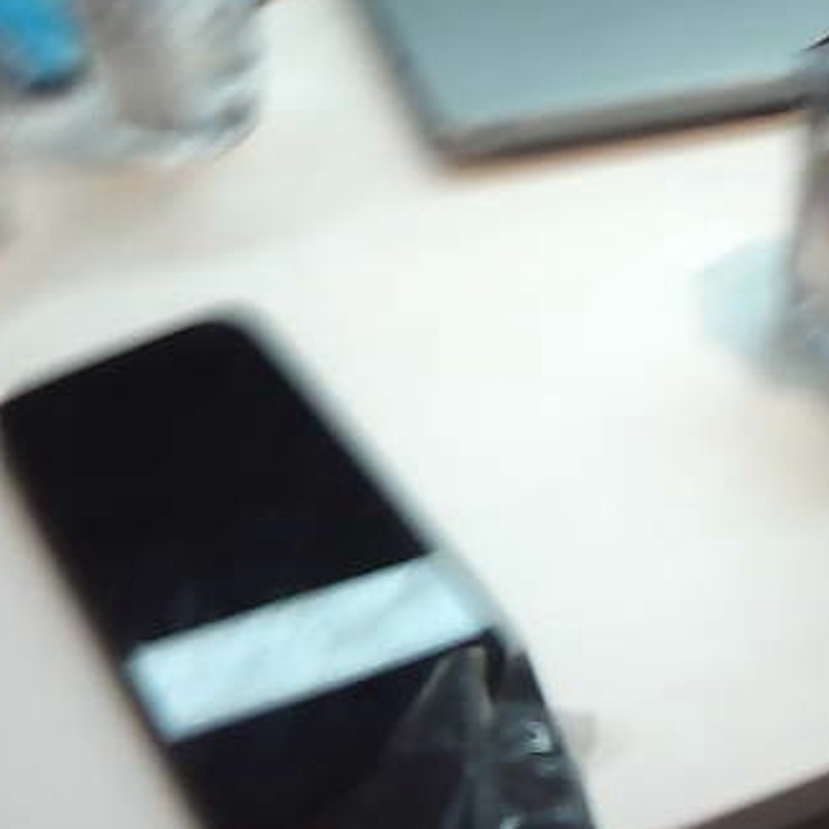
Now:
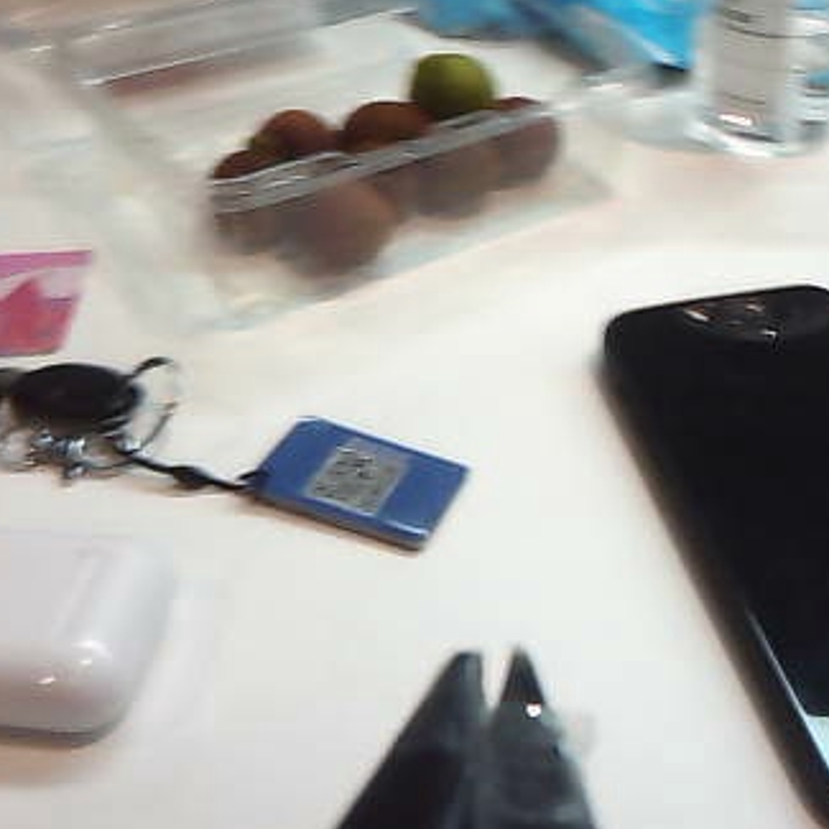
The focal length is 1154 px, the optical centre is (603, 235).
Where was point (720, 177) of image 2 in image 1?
[140, 189]
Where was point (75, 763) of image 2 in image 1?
out of view
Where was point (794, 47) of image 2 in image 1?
[181, 53]
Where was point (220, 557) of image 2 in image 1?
out of view
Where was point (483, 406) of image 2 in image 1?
out of view
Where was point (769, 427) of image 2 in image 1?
[174, 480]
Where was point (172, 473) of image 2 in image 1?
out of view
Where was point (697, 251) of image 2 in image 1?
[115, 284]
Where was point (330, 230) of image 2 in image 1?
out of view
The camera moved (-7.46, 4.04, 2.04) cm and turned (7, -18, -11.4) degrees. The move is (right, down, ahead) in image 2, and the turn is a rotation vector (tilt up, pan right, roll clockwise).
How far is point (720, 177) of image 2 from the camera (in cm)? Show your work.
In image 1: (140, 189)
Lens distortion: small
Without the rotation = (140, 189) rotated by (-7, 18, 11.4) degrees = (527, 279)
Disparity in x = 527 - 720 = -193 px
Pixels from centre = 527 - 603 = -76 px
Depth = (focal length * move right - pixels from centre * move ahead) / disparity = (1154 * (-7.46) - (-76) * 2.04) / (-193) = (-8608.84 - (-155.04)) / (-193) = -8453.8 / (-193) = 43.8 cm
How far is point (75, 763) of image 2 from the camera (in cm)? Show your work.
In image 1: out of view, so can't triangulate
Depth by eye ~ 23.4 cm
